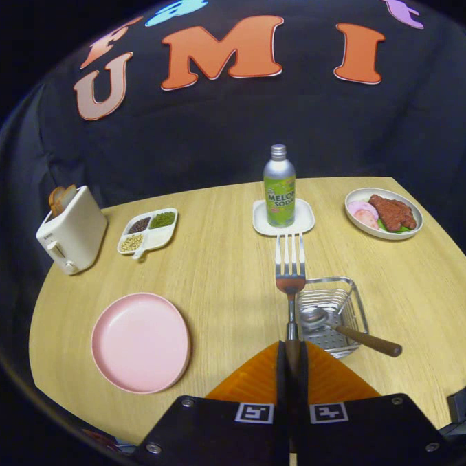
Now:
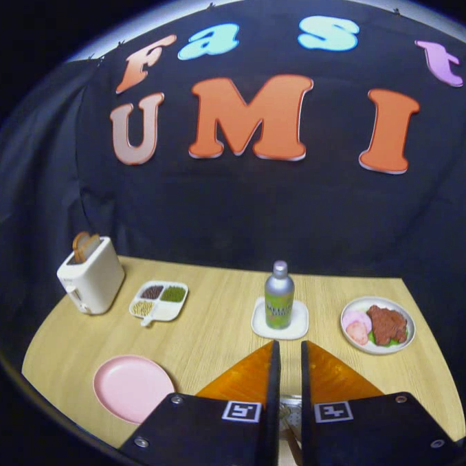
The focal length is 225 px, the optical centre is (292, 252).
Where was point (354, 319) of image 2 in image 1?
[359, 208]
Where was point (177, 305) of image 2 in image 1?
[169, 228]
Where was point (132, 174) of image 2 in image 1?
[101, 128]
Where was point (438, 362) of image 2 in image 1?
[453, 250]
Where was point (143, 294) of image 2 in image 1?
[130, 230]
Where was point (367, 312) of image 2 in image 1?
[369, 201]
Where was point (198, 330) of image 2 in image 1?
[197, 248]
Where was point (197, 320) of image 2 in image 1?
[194, 238]
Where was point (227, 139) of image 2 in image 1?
[201, 69]
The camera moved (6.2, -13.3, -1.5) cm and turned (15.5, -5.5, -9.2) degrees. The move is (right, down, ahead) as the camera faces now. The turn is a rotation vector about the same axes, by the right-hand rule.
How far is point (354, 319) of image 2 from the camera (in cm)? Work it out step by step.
Match in image 1: (359, 208)
Lens distortion: too large to triangulate
Depth ≈ 52.4 cm
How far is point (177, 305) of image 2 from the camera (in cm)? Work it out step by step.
Match in image 1: (169, 228)
Lens distortion: too large to triangulate
Depth ≈ 53.6 cm
